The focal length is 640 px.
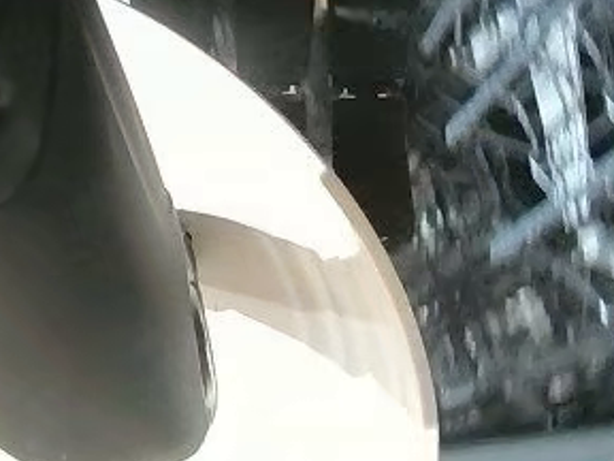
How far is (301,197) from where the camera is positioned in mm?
109

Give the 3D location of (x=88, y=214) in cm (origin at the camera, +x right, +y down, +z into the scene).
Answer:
(-2.2, -0.2, 6.2)

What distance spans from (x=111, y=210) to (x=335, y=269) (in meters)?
0.061

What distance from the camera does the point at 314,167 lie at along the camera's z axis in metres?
0.102

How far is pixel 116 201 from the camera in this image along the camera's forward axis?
0.065 metres

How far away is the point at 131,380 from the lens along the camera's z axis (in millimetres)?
81

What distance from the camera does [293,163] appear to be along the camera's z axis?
104mm

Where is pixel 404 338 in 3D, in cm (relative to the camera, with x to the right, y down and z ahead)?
(1.7, 1.9, 11.7)

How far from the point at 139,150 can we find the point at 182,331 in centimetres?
2.9

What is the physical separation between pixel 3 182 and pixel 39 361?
26 mm

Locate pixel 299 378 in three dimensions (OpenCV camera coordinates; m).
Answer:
(-0.002, 0.031, 0.139)

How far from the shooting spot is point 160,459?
0.099 meters

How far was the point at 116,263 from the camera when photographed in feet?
0.225

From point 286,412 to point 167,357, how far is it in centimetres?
6.3

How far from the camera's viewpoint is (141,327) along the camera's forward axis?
0.077 metres

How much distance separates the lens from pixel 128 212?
0.067 metres
